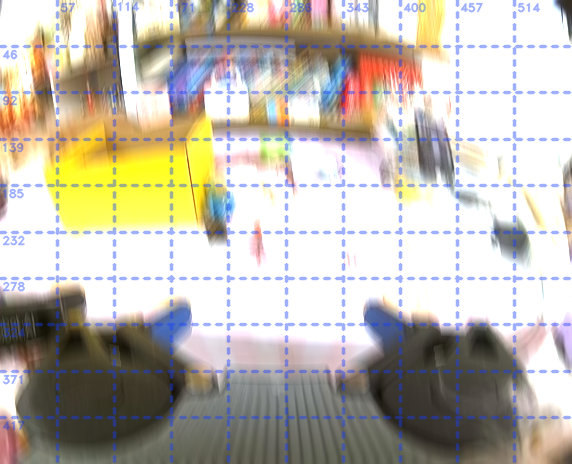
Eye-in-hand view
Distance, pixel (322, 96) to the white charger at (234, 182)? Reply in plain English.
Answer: About 0.523 metres apart.
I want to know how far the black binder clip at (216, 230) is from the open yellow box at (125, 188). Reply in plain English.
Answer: Just about 0.139 metres.
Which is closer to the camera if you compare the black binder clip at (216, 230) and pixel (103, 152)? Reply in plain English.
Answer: The black binder clip at (216, 230), it seems.
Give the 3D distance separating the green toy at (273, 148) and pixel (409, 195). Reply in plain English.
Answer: Somewhere around 0.284 metres.
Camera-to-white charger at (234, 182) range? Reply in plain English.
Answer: 0.365 metres, roughly.
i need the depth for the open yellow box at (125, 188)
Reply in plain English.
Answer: The depth is 0.312 metres.
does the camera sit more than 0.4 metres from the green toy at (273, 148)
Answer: yes
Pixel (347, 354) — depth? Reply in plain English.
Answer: Maybe 0.250 metres.
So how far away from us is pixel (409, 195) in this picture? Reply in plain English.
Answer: Close to 0.426 metres.
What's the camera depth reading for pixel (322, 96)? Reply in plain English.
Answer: About 0.709 metres from the camera.
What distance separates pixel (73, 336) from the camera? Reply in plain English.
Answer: 0.066 metres.
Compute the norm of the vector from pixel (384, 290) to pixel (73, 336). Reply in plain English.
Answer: It comes to 0.298 metres.
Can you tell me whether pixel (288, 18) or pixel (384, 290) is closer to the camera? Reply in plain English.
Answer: That's pixel (384, 290).
